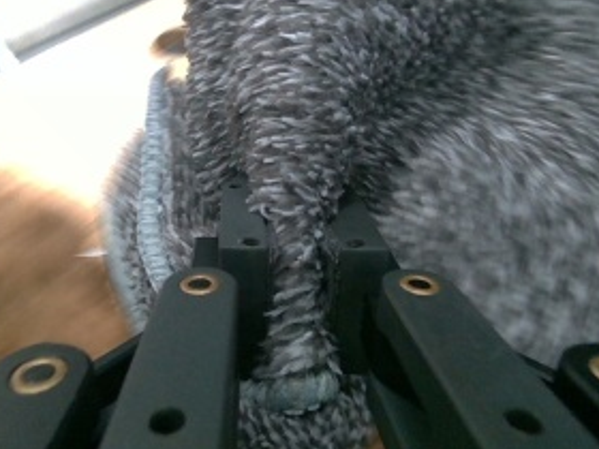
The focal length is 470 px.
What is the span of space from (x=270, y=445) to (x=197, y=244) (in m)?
0.042

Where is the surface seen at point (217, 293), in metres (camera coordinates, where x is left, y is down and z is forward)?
(0.014, 0.011, 0.075)

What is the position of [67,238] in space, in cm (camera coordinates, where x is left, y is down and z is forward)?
(14.5, 0.9, 27.8)

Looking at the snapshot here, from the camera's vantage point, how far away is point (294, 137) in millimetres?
101

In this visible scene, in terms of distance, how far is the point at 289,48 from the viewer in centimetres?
10.7

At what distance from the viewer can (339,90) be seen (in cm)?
10.7

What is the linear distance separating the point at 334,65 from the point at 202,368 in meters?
0.078

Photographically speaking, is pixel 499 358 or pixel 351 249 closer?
pixel 499 358

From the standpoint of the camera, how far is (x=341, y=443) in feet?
0.300

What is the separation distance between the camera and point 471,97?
0.153 m

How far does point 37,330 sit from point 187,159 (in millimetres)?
171

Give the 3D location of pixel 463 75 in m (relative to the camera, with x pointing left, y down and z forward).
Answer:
(-0.051, -0.047, 0.152)

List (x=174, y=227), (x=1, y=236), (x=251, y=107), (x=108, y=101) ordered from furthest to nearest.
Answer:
(x=108, y=101), (x=1, y=236), (x=174, y=227), (x=251, y=107)

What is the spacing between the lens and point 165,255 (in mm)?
123

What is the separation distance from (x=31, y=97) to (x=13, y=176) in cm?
9.3

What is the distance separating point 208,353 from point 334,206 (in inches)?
1.93

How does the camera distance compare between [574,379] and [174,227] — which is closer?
[574,379]

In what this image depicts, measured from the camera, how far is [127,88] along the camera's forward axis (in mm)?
367

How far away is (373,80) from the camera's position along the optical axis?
12.3 centimetres

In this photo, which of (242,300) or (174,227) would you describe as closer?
(242,300)

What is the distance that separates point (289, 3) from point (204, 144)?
42 mm

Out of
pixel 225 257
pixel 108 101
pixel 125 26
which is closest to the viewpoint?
pixel 225 257

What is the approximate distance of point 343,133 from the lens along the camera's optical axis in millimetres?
106
